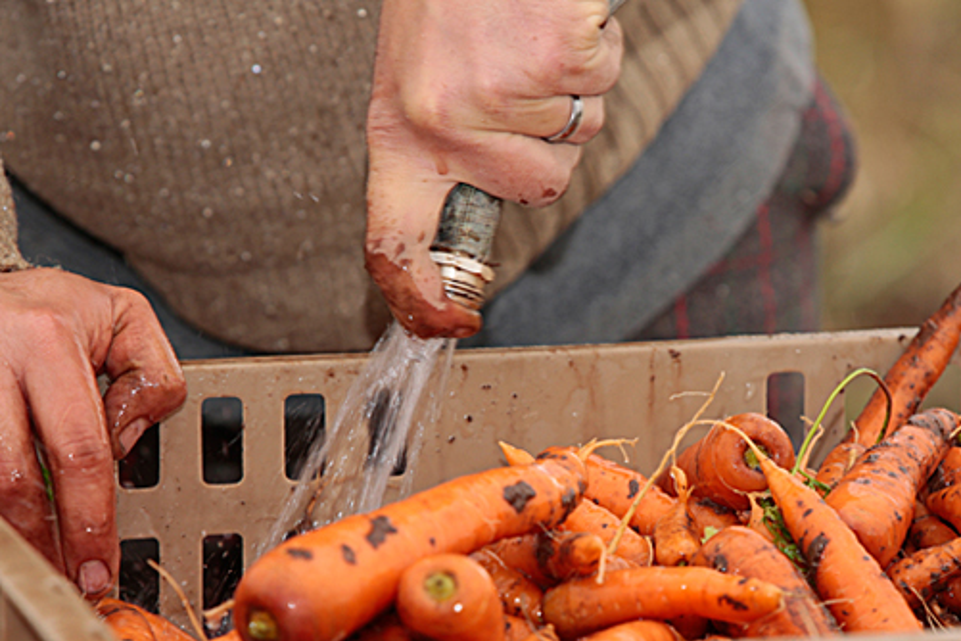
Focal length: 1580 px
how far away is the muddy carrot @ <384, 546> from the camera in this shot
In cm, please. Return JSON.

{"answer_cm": 63.4}

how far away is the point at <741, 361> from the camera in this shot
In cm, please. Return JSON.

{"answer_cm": 86.9}

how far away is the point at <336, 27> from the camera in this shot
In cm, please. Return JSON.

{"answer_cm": 93.1}

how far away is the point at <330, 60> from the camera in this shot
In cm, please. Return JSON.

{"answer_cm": 94.1}

